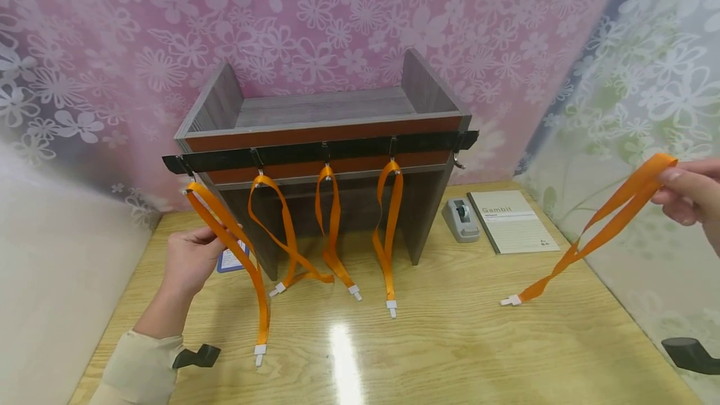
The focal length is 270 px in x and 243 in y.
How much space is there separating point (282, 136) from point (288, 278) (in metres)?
0.369

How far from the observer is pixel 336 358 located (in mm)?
471

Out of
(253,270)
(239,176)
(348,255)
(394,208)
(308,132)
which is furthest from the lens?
(348,255)

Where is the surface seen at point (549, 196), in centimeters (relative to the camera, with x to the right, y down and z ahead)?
(49.3, -1.8, 67.8)

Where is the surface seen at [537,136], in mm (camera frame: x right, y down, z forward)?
(454, -181, 665)

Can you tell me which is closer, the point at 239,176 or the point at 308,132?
the point at 308,132

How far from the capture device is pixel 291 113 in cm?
46.5

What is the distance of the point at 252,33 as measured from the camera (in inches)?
16.65

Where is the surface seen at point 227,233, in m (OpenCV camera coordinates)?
(-0.181, 0.049, 0.391)

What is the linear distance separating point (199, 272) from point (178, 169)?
158mm

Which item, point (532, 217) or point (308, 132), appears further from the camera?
point (532, 217)

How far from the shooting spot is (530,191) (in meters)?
0.732

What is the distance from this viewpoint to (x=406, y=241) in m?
0.622

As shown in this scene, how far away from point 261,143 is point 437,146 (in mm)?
206

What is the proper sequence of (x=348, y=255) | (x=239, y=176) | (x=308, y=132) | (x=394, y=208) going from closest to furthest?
(x=308, y=132), (x=239, y=176), (x=394, y=208), (x=348, y=255)

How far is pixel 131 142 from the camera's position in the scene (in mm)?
541

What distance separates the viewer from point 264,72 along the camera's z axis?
18.63 inches

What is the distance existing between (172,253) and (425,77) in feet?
1.447

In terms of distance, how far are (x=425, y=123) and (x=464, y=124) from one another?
0.147 ft

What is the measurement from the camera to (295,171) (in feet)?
1.245

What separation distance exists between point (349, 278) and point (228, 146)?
0.397 meters

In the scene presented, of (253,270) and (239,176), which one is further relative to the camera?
(253,270)

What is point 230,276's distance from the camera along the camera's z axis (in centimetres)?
59.6
